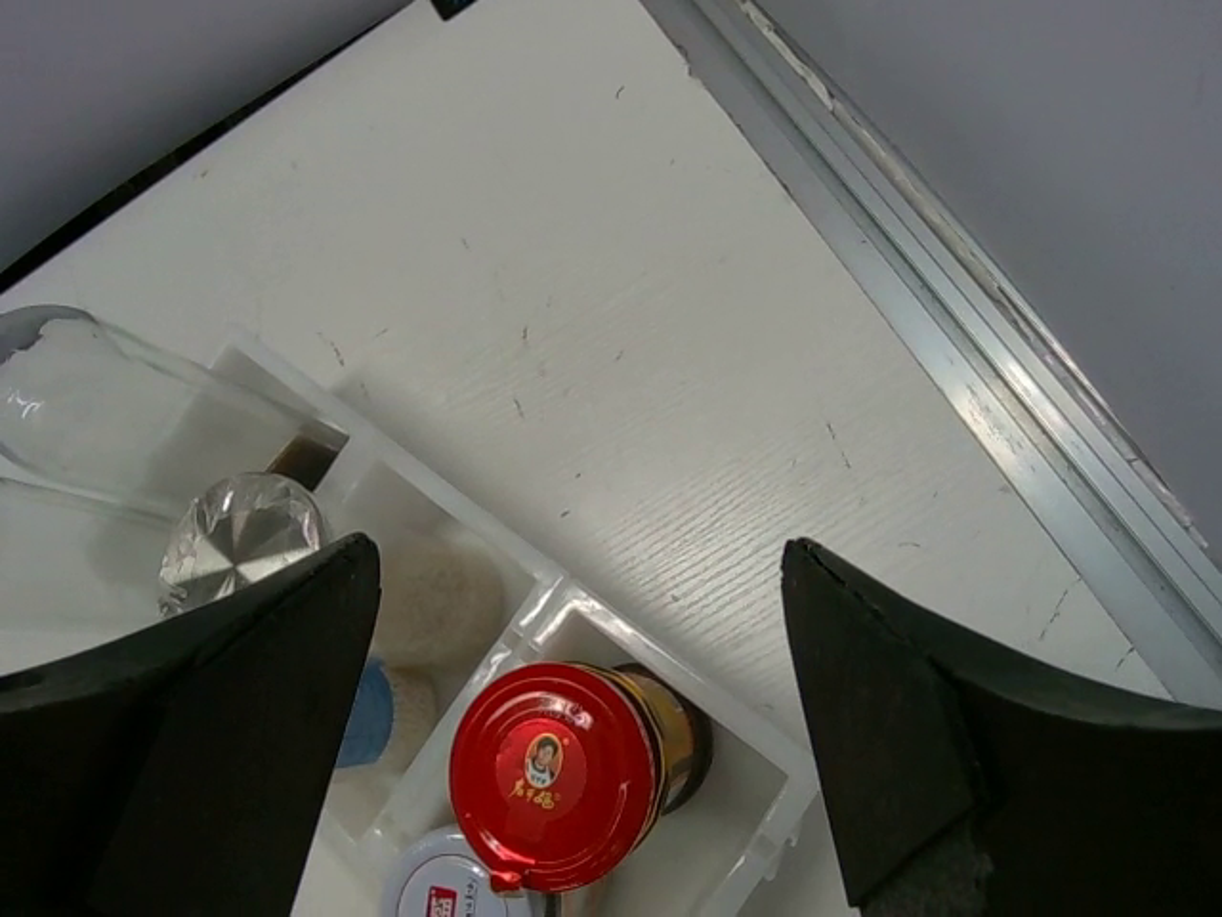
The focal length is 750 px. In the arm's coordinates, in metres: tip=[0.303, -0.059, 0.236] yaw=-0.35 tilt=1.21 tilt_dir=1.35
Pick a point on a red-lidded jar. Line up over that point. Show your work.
Red-lidded jar: at (573, 774)
Going straight down, the gripper lands at: (742, 641)
Offset right in the picture: about -0.032 m
Offset up in the picture: about -0.050 m
Picture right, in the arm's axes = (cos(yaw), sin(yaw)) = (cos(-0.35), sin(-0.35)) = (0.939, -0.343)
Picture up, in the arm's axes = (-sin(yaw), cos(yaw)) = (0.343, 0.939)
Move = offset right * picture right + offset up * picture up = -0.032 * (0.939, -0.343) + (-0.050) * (0.343, 0.939) = (-0.047, -0.036) m
Target = tip + move = (0.303, -0.059) + (-0.047, -0.036) = (0.256, -0.095) m
Distance to move = sqrt((-0.047)^2 + (-0.036)^2) = 0.059 m
Already lined up (within 0.02 m)? 0.059 >= 0.02, so no
